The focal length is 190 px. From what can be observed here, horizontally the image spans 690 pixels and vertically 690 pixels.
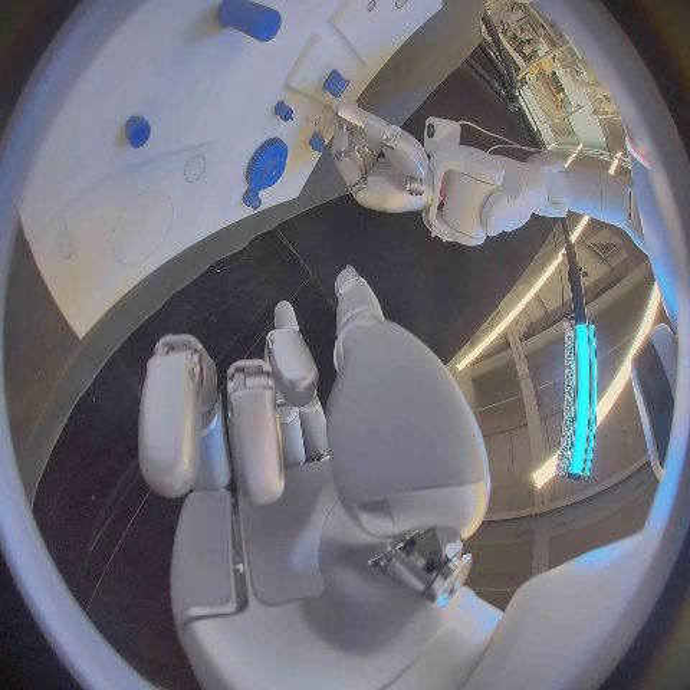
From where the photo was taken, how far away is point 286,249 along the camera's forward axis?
0.830 meters

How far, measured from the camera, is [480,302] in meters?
1.052

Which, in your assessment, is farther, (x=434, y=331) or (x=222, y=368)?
(x=434, y=331)

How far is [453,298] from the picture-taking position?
3.460 feet

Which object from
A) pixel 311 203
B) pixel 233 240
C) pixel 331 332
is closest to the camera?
pixel 233 240

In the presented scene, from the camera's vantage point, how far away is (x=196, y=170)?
117mm

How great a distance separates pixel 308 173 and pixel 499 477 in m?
3.144

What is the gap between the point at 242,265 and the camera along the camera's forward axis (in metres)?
0.692

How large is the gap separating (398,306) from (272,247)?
72.5 cm

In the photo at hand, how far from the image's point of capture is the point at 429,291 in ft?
3.427

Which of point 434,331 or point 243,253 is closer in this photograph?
point 243,253

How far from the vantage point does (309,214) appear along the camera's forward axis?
0.881 meters

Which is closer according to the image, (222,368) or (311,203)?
(311,203)

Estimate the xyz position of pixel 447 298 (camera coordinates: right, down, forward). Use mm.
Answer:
(667, -226, 1055)

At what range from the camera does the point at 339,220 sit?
35.51 inches

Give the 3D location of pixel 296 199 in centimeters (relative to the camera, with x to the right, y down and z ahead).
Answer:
(-8.7, -24.7, 36.1)

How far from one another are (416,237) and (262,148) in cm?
96.7

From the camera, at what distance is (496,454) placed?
2.054 meters

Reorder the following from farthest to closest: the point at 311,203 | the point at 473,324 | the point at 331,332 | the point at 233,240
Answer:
1. the point at 473,324
2. the point at 331,332
3. the point at 311,203
4. the point at 233,240

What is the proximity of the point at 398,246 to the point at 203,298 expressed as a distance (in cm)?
93.6

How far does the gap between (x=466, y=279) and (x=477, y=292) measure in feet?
0.406

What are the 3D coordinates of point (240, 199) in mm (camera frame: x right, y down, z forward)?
(-127, -152, 207)

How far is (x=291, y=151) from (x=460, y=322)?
1.249 metres
